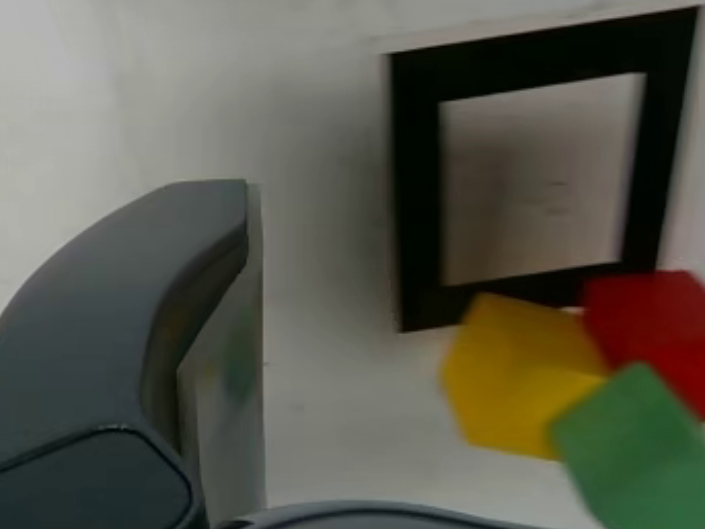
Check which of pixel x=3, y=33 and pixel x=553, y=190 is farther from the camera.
Pixel x=553, y=190.

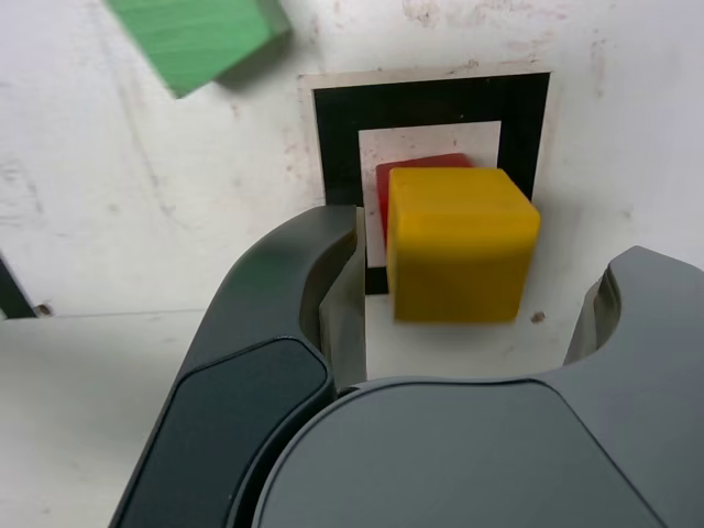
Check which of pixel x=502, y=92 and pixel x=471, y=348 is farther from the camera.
Pixel x=471, y=348.

